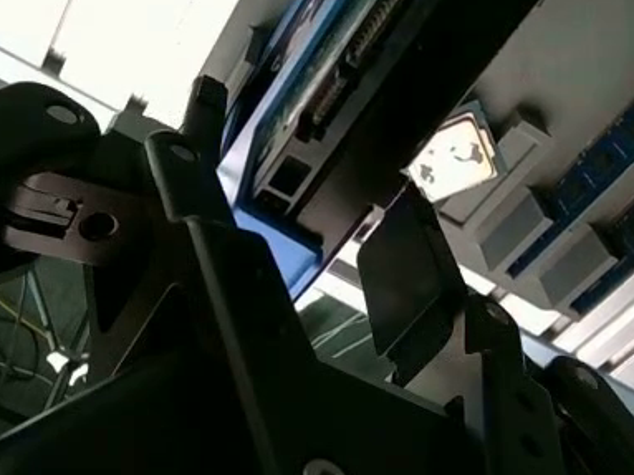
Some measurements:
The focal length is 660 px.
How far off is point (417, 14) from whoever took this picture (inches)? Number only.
4.4
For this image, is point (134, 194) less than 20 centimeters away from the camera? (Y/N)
Y
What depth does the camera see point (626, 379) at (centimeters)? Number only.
37.2
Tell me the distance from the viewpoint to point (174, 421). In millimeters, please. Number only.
73
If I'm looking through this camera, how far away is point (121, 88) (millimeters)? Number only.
278
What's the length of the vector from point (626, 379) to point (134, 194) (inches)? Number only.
13.5
